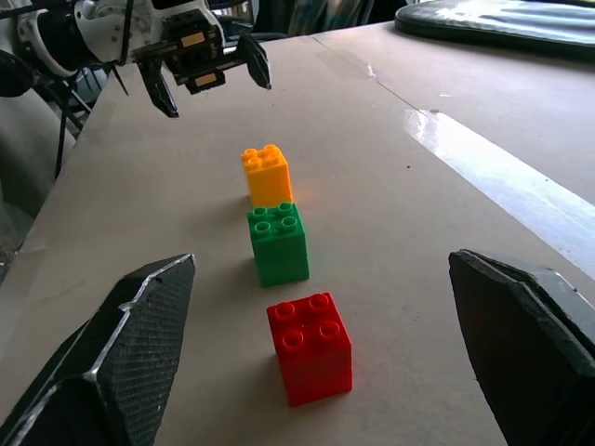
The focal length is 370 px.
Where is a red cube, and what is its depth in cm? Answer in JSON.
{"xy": [312, 344], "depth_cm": 15.0}
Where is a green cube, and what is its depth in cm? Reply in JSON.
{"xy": [277, 234], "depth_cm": 20.9}
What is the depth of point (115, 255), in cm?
26.3
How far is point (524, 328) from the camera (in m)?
0.067
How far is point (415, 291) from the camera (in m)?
0.209
